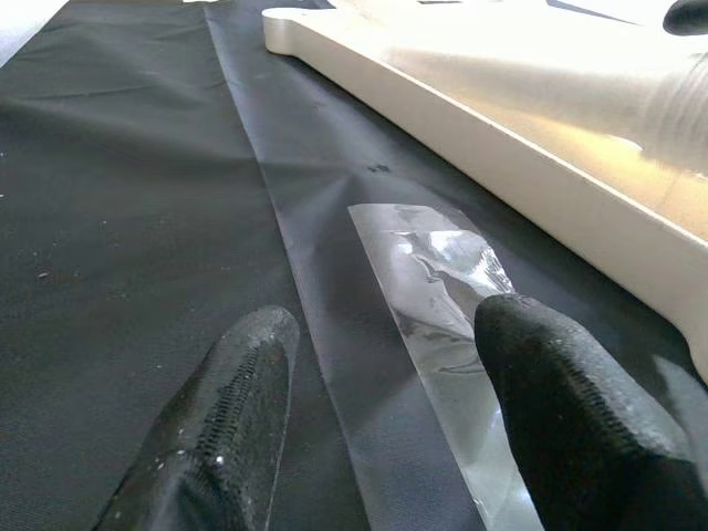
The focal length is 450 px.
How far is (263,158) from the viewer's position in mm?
277

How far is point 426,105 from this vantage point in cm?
28.9

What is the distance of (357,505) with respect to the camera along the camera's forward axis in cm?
12.3

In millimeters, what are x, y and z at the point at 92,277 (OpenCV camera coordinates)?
(-117, 5, 192)

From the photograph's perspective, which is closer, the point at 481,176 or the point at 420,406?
the point at 420,406

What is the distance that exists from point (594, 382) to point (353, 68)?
0.33 m

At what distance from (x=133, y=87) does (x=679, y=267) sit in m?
0.39

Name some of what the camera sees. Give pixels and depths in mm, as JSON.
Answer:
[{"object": "plastic bag", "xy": [443, 299], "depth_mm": 185}]

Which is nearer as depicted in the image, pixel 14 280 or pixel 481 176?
pixel 14 280

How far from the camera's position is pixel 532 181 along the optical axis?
0.23m

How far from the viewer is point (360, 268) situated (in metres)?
0.20

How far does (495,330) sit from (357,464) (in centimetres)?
6.7

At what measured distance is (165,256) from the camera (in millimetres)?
203

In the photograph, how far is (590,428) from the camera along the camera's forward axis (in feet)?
0.20

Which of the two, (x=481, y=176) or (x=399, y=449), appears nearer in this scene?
(x=399, y=449)

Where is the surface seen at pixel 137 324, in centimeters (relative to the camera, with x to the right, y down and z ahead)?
(-8.7, 2.3, 17.3)

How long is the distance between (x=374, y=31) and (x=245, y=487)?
0.47 m

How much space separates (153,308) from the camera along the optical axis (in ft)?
0.59
